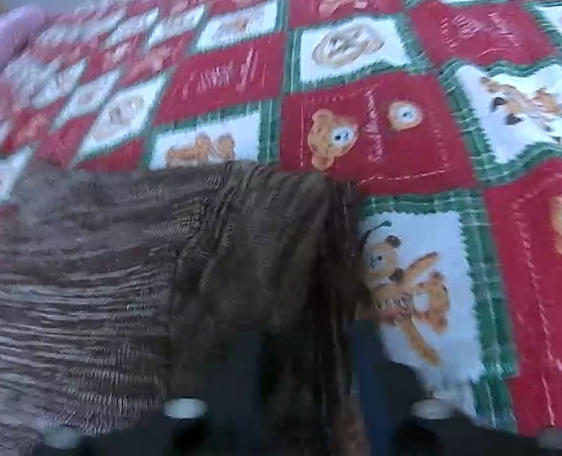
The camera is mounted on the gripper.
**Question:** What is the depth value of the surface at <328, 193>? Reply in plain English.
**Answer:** Depth: 16.8 cm.

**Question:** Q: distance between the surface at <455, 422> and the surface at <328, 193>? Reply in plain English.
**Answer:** They're about 11.3 cm apart.

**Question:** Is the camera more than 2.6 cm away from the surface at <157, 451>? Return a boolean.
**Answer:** true

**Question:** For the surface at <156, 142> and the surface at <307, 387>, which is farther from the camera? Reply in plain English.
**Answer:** That would be the surface at <156, 142>.

